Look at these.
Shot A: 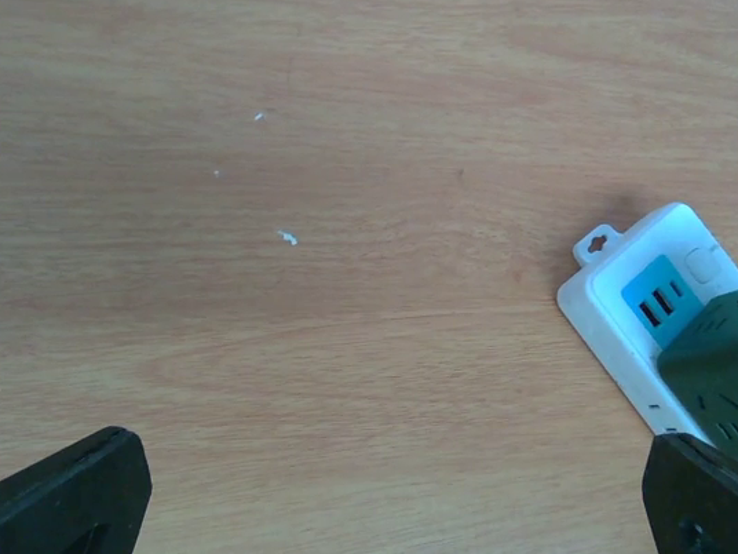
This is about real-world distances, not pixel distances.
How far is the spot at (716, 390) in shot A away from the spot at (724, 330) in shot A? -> 24 millimetres.
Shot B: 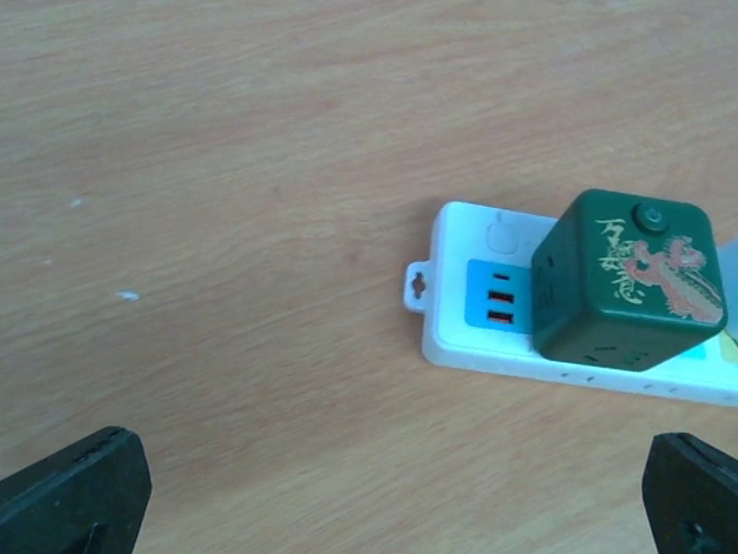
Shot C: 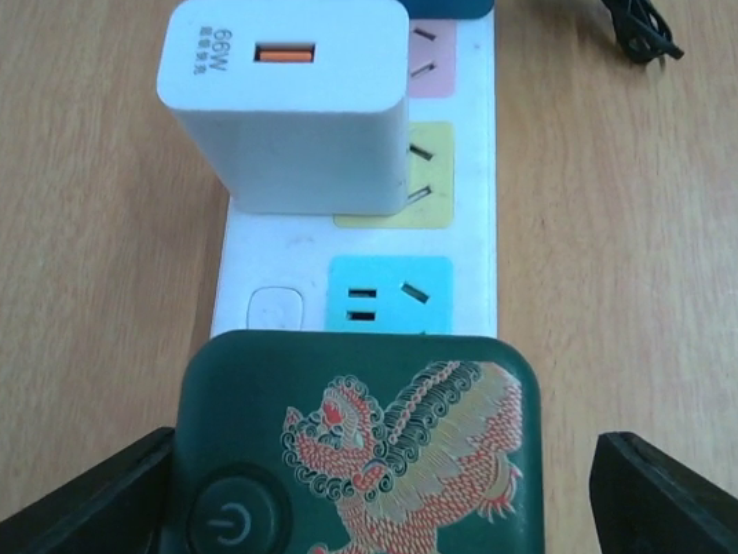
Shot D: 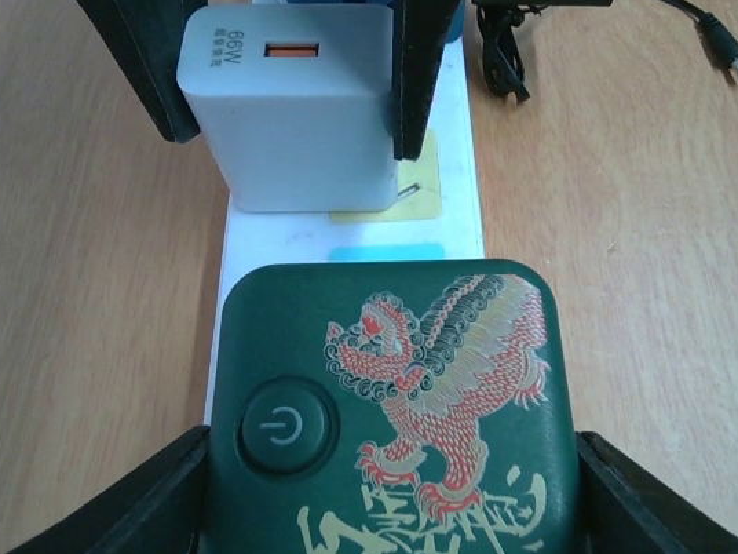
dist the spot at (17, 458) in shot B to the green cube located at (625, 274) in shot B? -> 253 millimetres.
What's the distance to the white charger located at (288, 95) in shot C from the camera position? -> 105 millimetres.
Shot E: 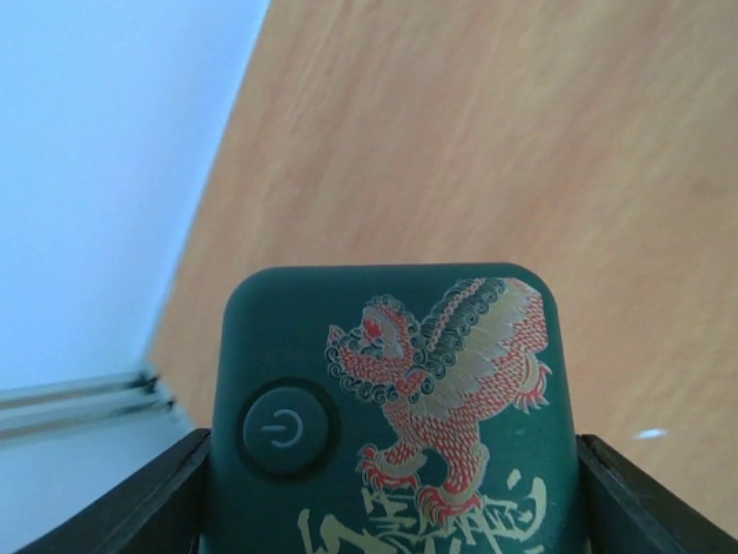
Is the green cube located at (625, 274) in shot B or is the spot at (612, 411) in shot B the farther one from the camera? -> The spot at (612, 411) in shot B.
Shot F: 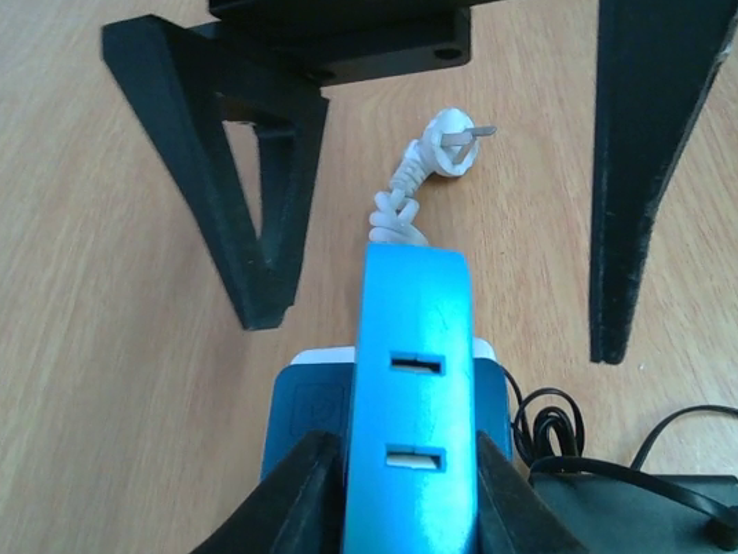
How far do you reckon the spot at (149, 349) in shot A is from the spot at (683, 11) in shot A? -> 369 millimetres.
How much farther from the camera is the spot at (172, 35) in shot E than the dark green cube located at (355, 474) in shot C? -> 240 millimetres.
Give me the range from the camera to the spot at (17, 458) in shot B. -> 228 millimetres.
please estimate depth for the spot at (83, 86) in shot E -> 302 millimetres.
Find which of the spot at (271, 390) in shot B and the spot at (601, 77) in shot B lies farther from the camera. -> The spot at (601, 77) in shot B.
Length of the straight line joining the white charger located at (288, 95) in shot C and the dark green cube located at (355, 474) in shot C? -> 71 millimetres.
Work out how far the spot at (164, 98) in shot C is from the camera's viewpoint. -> 108 millimetres.
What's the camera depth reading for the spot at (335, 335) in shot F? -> 245 millimetres.
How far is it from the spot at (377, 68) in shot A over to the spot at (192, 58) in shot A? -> 89 millimetres.
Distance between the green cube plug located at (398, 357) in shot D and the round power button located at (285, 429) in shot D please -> 20 millimetres.
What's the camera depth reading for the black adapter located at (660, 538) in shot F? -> 121 millimetres.
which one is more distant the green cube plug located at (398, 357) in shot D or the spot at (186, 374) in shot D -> The spot at (186, 374) in shot D.
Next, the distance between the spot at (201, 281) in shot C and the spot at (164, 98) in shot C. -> 88 millimetres.
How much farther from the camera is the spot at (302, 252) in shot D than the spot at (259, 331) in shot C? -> 71 millimetres.
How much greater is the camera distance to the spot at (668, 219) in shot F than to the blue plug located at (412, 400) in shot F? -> 165 millimetres.
